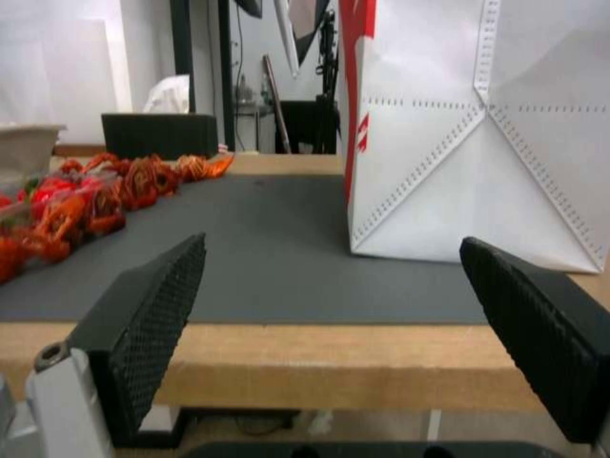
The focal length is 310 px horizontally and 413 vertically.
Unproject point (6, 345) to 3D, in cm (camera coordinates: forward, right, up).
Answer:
(17.5, -17.1, -5.0)

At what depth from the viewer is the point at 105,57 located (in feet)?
2.343

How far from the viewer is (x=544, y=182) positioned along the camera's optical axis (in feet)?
0.751

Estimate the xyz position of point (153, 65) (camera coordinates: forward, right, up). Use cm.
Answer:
(87.5, -43.7, 35.2)

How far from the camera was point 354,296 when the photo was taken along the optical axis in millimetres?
213

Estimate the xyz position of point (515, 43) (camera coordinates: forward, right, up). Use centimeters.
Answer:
(21.7, 14.9, 10.0)

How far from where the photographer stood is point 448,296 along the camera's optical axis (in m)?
0.212

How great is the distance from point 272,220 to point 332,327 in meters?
0.181

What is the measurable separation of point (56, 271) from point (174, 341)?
0.717ft

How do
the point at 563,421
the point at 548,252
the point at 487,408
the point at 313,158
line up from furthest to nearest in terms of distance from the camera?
the point at 313,158 → the point at 548,252 → the point at 487,408 → the point at 563,421

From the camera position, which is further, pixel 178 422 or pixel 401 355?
pixel 178 422

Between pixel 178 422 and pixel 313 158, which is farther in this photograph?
pixel 178 422

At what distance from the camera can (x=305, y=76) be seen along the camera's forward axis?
108.54 inches

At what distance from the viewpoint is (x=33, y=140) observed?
46.6 cm

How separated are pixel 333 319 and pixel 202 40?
111.4 cm

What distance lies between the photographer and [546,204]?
23.1 cm

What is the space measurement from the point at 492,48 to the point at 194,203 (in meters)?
0.346

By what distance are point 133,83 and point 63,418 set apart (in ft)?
2.907

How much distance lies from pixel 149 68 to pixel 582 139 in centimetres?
94.6

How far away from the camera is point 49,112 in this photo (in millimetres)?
787

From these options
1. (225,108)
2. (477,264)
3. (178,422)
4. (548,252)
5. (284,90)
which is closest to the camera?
(477,264)

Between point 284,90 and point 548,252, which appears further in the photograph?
point 284,90

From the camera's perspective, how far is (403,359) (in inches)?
6.35
